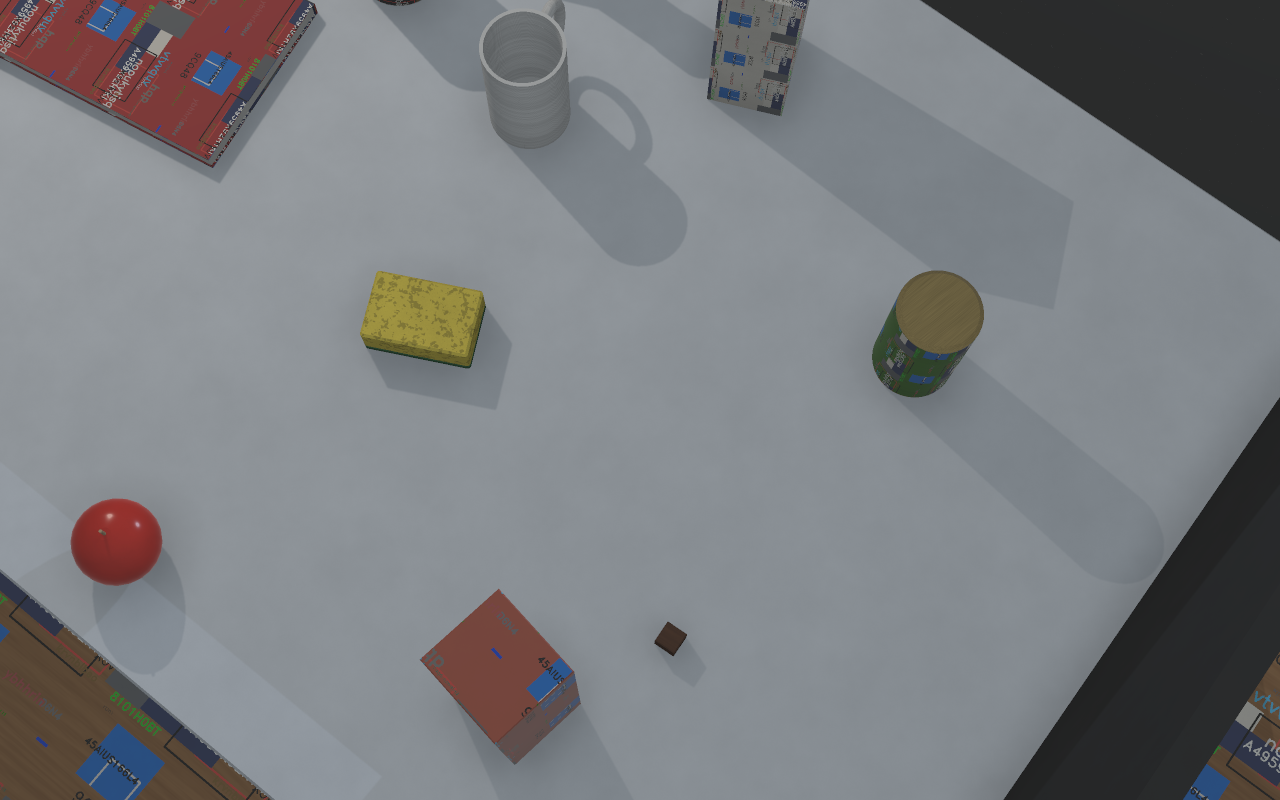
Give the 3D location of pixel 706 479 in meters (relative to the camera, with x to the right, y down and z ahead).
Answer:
(0.053, 0.063, 1.259)

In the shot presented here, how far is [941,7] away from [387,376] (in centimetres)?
71.9

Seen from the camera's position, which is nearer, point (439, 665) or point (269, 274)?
point (439, 665)

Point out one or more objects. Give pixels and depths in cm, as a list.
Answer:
- mug (527, 59): 132.4 cm
- box (505, 676): 100.6 cm

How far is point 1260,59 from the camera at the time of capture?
135.9cm

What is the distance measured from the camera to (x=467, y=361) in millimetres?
1264

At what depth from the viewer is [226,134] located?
1326 millimetres

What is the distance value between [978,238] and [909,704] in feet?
1.29

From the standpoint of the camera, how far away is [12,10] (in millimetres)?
1350

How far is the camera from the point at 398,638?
1.22 meters

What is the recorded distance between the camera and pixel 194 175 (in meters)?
1.33

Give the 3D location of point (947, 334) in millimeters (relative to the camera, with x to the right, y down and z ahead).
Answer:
(228, -48, 1167)

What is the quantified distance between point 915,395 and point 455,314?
37.5 centimetres

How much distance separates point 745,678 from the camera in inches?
47.82

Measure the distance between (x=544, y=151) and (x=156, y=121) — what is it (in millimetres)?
325

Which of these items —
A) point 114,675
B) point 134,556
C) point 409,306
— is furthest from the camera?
point 114,675

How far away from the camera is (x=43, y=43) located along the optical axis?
52.80 inches

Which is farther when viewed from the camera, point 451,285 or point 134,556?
point 451,285
